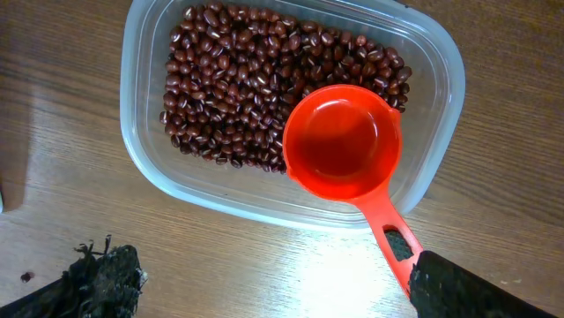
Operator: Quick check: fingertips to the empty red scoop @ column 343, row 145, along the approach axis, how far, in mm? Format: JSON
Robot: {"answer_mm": 74}
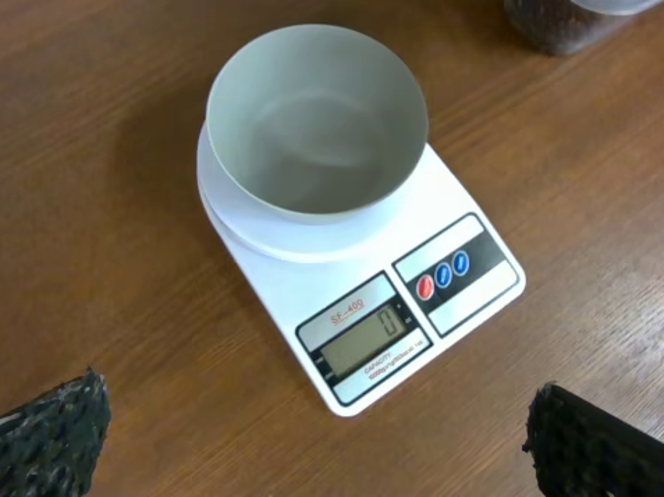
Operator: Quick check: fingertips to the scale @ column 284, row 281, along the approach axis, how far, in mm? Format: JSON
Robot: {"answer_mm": 170}
